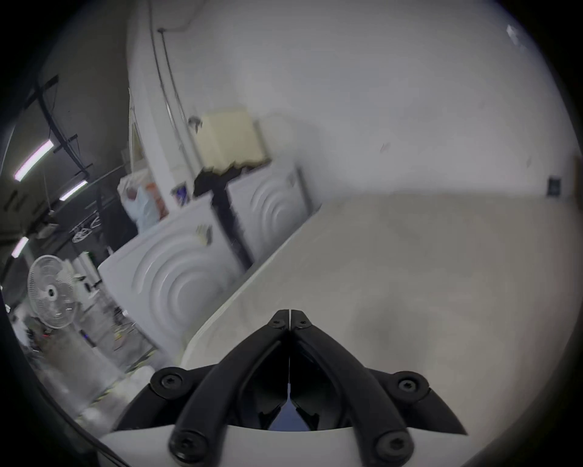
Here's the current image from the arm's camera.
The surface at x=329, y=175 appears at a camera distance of 1150 millimetres.
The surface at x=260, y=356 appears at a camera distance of 62 millimetres.
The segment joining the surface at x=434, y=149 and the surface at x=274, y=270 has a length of 1028 millimetres.
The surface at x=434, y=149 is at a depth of 654 millimetres.
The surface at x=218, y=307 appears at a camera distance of 544 millimetres.
